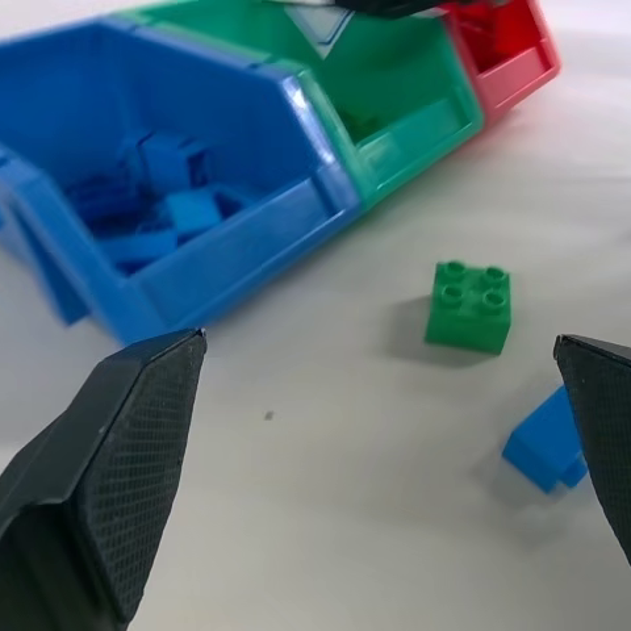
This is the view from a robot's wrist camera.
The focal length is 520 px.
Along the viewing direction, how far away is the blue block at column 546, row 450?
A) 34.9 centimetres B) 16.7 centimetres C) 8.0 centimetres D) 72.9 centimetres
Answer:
B
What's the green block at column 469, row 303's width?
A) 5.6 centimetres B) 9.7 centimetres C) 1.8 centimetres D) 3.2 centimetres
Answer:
D
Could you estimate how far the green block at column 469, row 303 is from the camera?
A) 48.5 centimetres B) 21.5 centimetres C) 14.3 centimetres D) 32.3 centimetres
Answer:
B
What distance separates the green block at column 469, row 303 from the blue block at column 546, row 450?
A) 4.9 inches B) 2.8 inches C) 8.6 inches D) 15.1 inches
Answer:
B
